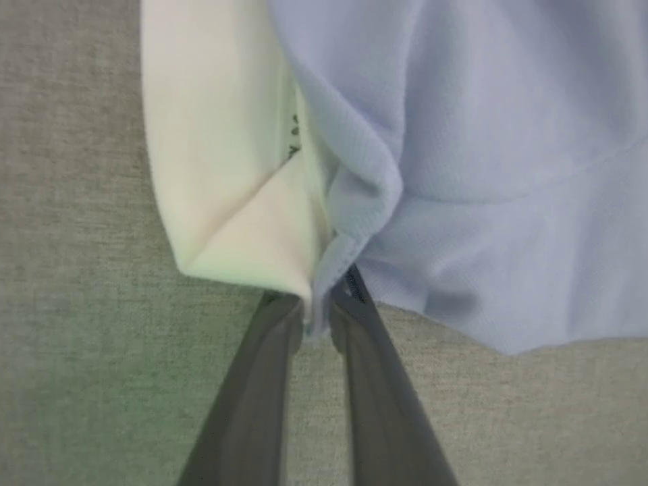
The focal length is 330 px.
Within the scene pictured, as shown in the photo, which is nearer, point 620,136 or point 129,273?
point 129,273

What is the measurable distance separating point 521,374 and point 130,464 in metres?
0.137

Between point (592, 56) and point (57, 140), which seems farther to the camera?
point (592, 56)

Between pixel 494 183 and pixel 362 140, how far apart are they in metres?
0.045

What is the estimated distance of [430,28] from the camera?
3.52 inches

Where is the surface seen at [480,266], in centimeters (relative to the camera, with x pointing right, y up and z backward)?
(4.8, -0.7, -10.6)

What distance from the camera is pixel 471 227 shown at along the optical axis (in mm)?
103

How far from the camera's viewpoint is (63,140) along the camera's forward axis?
8.1 cm

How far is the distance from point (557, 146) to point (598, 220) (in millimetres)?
34

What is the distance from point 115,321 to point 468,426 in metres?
0.125

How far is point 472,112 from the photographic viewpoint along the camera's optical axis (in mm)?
96

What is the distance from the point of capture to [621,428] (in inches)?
5.62

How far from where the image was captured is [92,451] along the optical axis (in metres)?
0.098

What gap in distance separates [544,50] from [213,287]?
0.427 ft

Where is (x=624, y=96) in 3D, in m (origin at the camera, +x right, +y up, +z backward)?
(0.104, 0.051, -0.114)

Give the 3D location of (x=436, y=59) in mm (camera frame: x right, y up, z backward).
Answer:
(31, 51, -91)

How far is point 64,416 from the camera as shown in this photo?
94 millimetres

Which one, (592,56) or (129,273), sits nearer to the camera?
(129,273)

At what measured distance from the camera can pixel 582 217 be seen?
0.122m

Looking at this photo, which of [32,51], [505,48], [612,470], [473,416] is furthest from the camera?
[612,470]

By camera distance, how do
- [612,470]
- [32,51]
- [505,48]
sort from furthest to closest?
[612,470] → [505,48] → [32,51]

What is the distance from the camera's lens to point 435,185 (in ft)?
0.326

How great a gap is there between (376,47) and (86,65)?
7.7 cm
